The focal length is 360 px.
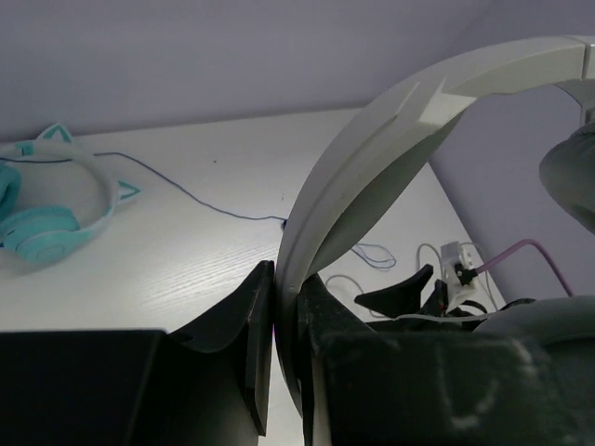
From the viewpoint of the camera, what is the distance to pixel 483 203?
875 mm

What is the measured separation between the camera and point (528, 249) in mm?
815

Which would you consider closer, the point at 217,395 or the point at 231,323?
the point at 217,395

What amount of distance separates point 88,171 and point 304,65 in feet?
1.392

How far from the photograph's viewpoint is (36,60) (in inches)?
17.96

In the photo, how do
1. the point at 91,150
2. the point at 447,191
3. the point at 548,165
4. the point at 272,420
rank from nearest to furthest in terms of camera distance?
the point at 548,165 → the point at 272,420 → the point at 91,150 → the point at 447,191

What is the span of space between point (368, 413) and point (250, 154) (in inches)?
28.55

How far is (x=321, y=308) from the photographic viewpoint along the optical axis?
0.305 ft

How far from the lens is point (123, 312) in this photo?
526 mm

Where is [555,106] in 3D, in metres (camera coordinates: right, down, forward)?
(0.499, -0.238, 0.703)

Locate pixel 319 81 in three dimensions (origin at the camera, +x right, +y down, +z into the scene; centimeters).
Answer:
(4.0, -30.7, 75.7)

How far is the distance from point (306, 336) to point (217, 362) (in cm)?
3.4

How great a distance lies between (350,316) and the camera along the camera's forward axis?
3.46 inches

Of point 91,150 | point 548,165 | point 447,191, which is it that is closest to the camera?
point 548,165

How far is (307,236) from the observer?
0.343 ft

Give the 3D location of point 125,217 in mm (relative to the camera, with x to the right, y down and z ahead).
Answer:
(-280, -17, 579)

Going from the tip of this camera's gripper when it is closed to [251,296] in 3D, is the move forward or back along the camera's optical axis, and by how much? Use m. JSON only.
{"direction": "back", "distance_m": 0.049}

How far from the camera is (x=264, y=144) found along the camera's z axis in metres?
0.754

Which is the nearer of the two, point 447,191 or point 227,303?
point 227,303

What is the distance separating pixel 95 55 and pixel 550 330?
1.896ft

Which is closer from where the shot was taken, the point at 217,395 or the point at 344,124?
the point at 217,395

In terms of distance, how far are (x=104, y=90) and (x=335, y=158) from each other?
56.8cm

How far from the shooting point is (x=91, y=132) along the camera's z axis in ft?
2.006

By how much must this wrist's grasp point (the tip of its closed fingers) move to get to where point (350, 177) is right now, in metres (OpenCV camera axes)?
(0.019, -0.030, -0.052)

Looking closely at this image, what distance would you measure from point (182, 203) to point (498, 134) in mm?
690

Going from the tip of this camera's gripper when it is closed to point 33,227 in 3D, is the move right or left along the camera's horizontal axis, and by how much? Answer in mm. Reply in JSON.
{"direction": "left", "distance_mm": 330}

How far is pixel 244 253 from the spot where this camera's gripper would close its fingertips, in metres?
0.502
